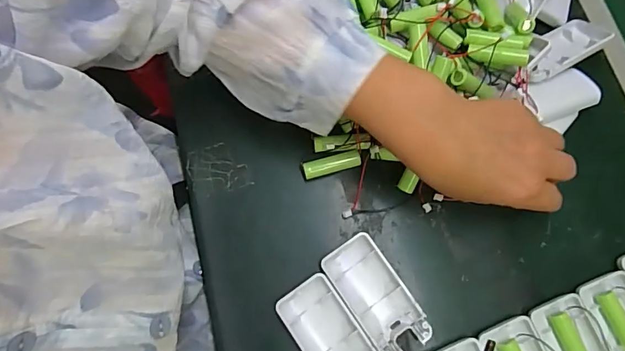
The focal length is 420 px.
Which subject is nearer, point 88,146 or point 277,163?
point 88,146

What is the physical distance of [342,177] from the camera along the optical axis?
364 millimetres

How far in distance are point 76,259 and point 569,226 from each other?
0.366 metres

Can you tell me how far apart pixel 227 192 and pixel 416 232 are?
16.4 centimetres

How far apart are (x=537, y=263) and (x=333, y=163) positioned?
0.625 feet

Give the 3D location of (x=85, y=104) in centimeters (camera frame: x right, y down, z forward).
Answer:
(-11.7, -3.7, 22.3)

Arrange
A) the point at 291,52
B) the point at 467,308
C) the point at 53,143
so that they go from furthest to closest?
the point at 467,308 > the point at 291,52 > the point at 53,143

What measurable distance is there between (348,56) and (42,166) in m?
0.184

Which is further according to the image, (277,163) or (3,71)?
(277,163)

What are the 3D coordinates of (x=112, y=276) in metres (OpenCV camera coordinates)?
(-0.111, 0.056, 0.240)

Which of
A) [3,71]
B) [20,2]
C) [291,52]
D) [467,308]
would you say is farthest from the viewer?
[467,308]

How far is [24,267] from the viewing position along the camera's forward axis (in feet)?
0.677

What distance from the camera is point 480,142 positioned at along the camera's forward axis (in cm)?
27.3

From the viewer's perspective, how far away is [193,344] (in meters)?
0.386

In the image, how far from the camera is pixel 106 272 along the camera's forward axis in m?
0.239

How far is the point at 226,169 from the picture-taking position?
36.8 centimetres

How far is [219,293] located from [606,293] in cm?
31.0

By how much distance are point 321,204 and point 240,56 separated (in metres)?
0.140

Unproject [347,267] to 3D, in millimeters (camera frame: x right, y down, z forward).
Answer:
(28, 74, 342)

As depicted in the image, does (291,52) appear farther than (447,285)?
No

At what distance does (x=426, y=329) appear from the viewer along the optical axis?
0.320 meters

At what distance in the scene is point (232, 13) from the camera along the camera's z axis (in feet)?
0.874

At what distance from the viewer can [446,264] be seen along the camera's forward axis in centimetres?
34.8
